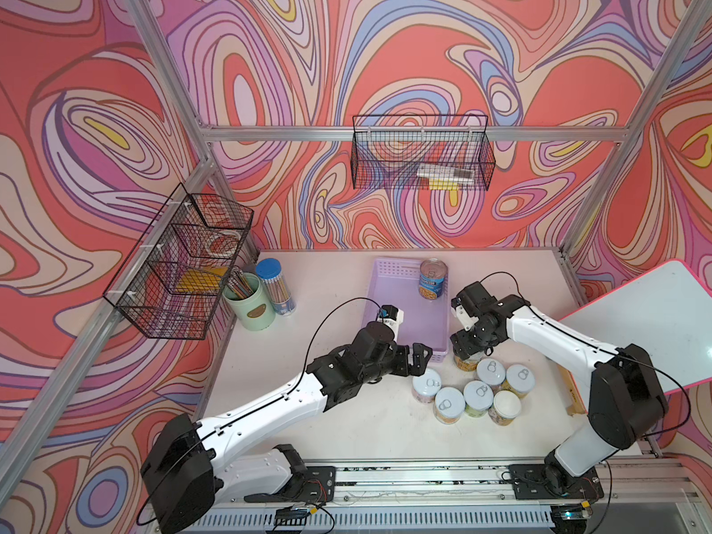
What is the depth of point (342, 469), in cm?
78.6
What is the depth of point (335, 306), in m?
0.696
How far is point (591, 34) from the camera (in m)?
0.754
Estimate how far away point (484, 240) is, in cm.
124.6
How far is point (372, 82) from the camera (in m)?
0.831
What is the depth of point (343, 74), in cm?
82.1
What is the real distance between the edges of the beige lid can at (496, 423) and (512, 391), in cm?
8.9
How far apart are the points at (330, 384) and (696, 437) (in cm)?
82.5
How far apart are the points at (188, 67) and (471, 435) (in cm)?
114.6
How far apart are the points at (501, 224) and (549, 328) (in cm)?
70.3
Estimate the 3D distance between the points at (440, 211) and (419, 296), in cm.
31.0
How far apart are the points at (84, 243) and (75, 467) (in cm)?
39.1
